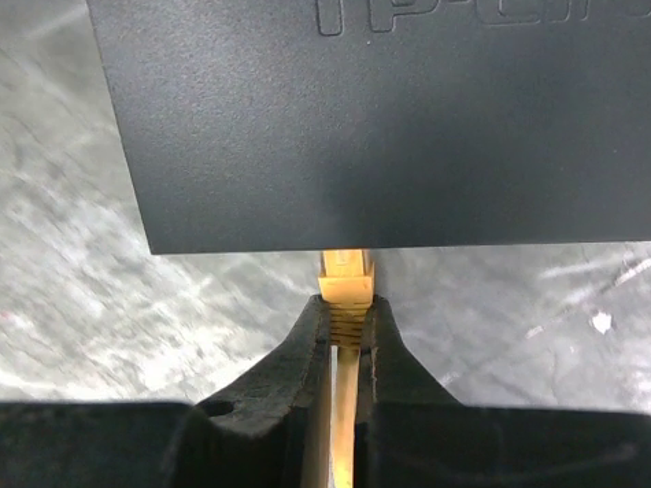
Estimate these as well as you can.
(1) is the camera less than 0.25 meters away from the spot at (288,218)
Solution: yep
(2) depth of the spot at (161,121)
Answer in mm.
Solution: 113
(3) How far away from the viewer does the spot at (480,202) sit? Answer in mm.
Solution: 111
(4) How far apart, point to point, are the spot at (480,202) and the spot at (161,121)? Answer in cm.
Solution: 6.8
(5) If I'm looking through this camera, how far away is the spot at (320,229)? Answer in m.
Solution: 0.119
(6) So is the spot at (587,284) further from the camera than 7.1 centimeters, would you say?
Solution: yep
